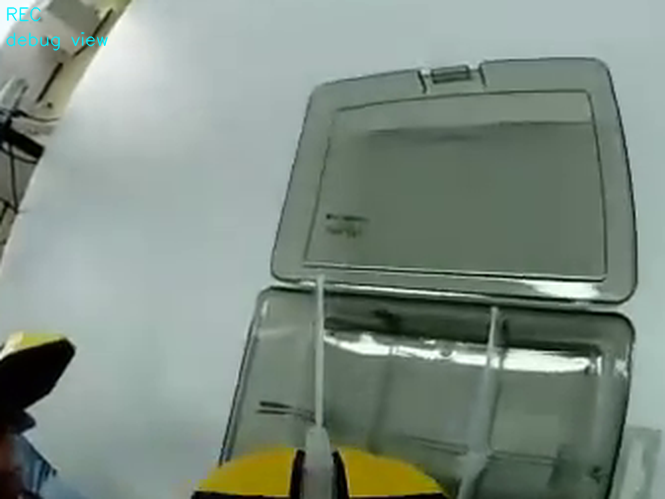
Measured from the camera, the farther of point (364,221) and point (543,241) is point (364,221).
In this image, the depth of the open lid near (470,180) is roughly 18.1 centimeters.
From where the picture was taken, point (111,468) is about 26.0 centimeters away.
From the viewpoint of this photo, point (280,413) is 20.7 centimeters away.
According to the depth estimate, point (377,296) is 17.3 centimeters from the camera.
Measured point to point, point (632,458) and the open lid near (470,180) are 14.8 centimeters apart.
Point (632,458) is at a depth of 12.9 centimeters.
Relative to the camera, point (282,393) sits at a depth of 20.8 centimeters.
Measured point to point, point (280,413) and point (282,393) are 1.1 centimeters apart.
